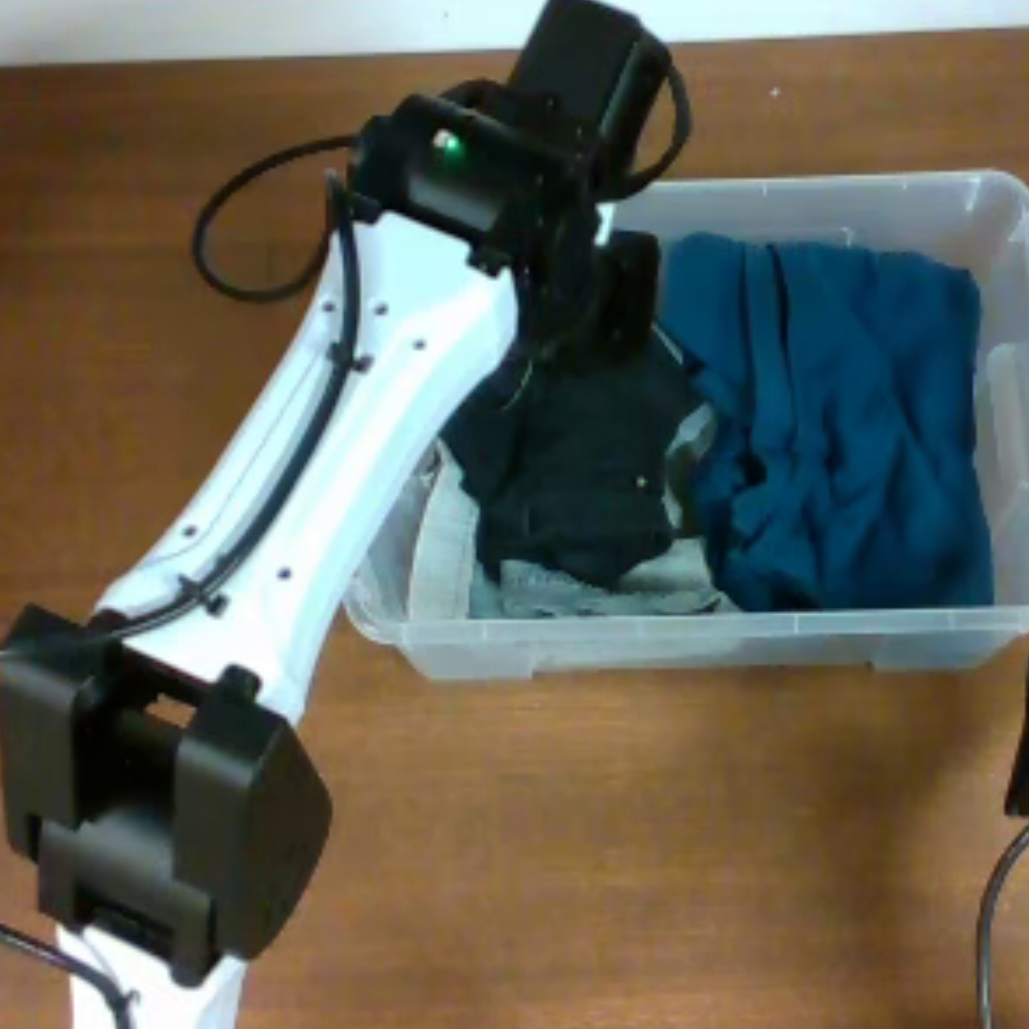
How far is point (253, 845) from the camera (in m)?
0.487
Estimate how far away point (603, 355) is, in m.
0.737
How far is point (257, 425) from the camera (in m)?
0.519
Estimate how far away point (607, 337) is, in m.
0.738
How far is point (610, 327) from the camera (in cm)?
73.8
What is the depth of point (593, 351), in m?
0.738
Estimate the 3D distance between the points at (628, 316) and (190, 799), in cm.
34.0
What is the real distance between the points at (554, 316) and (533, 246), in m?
0.110
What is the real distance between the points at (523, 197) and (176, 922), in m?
0.270
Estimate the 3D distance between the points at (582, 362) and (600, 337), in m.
0.014
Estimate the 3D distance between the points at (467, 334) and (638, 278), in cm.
20.7
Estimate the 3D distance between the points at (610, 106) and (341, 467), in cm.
21.4
